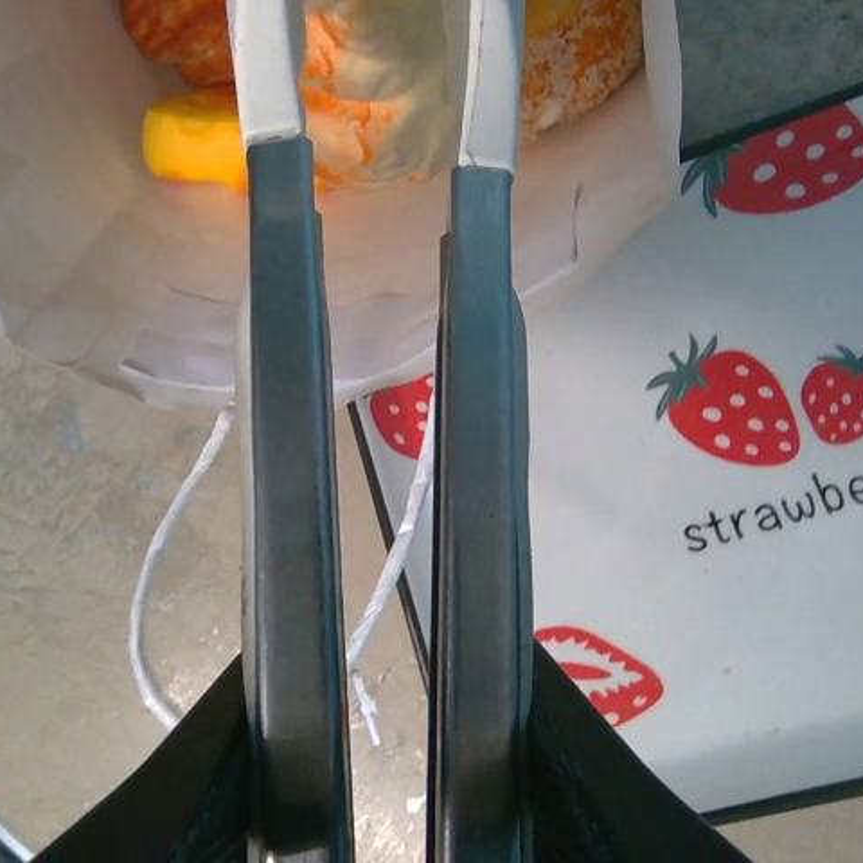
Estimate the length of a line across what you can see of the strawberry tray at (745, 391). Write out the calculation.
Actual span: about 28.7 cm
Edge pixels: (743, 141), (743, 811)
Apparent span = 811 - 141 = 670 px
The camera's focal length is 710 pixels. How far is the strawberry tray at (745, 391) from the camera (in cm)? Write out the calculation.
Depth = focal length * actual span / apparent span = 710 * 28.7 / 670 = 30.4 cm
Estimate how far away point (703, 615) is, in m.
0.292
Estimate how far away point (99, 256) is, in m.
0.235
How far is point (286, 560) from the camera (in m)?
0.065
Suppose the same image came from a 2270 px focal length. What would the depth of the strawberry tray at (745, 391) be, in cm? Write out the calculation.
Depth = focal length * actual span / apparent span = 2270 * 28.7 / 670 = 97.2 cm
